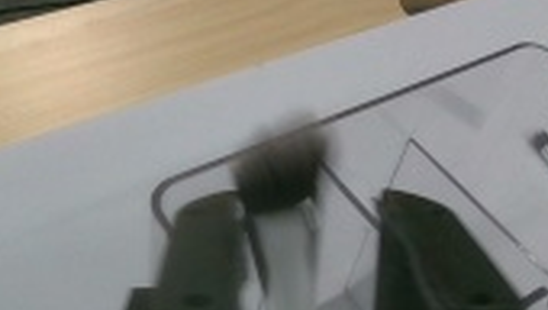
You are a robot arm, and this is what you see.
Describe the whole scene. Two dark gripper fingers reach in from the bottom of the view, with a blurry object with a dark, fuzzy-looking top and a pale lower part between them. Below is a white surface marked with dark lines, including a rounded outline and some diagonal lines. A light wood surface shows at the top left.
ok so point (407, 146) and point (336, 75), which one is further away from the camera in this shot Point (336, 75).
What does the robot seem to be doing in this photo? It seems to be holding or moving a dark-tipped, brush-like object over a white surface marked with lines.
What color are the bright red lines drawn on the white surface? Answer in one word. Gray
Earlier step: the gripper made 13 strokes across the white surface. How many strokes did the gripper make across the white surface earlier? The gripper made 13 strokes.
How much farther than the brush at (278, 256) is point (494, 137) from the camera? About 7cm.
